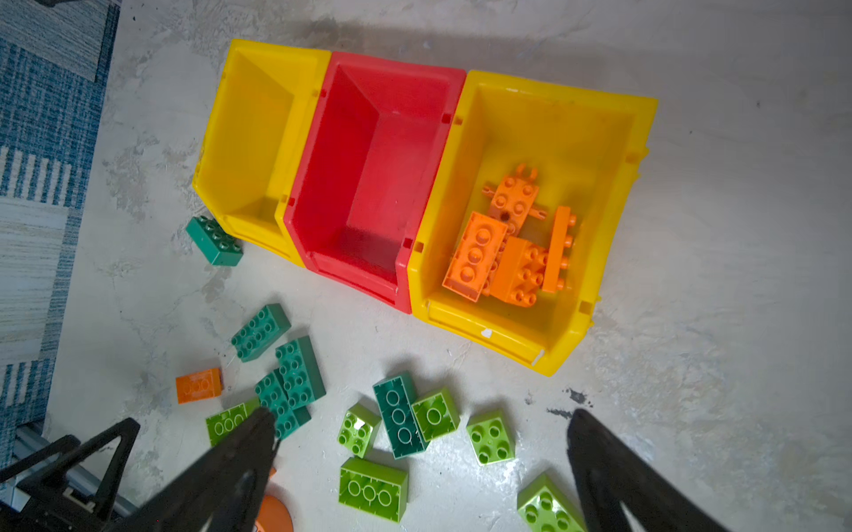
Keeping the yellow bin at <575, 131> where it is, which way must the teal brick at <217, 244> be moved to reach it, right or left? right
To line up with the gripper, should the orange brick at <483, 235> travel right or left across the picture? left
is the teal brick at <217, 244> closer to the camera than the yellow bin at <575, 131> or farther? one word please farther
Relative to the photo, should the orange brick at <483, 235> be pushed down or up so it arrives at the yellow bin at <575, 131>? up
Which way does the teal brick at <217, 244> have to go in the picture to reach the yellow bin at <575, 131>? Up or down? up
